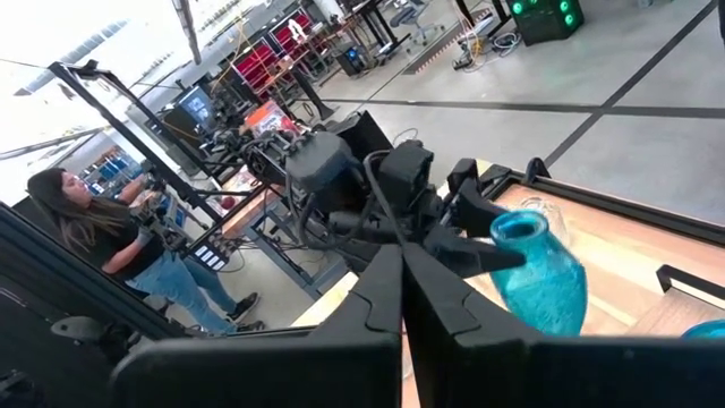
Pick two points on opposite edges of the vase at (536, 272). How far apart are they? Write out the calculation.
Real size ≈ 7.5 cm
Opposite edges: (492, 273), (583, 271)
Size in pixels = √((583 - 492)² + (273 - 271)²) = 91 px
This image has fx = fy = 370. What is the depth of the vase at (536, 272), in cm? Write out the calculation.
Distance from the camera = focal length × real size / size in pixels = 370 × 7.5 / 91 = 30.5 cm
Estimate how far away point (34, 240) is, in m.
0.565
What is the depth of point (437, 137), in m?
3.248
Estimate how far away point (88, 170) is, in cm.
426.7
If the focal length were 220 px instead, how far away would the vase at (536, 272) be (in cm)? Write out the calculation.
Distance from the camera = focal length × real size / size in pixels = 220 × 7.5 / 91 = 18.1 cm
